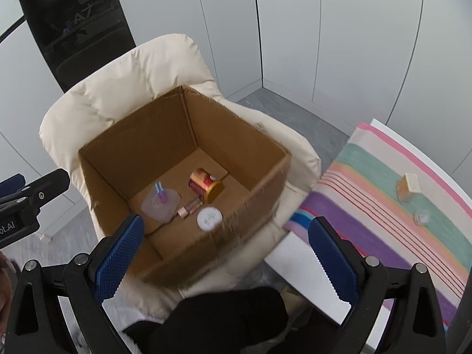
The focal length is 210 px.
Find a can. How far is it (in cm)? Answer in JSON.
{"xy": [208, 187], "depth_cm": 43.9}
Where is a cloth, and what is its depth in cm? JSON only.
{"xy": [355, 196], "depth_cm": 38.6}
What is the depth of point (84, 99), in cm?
42.2
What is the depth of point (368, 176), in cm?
40.8
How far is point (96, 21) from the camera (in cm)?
55.9
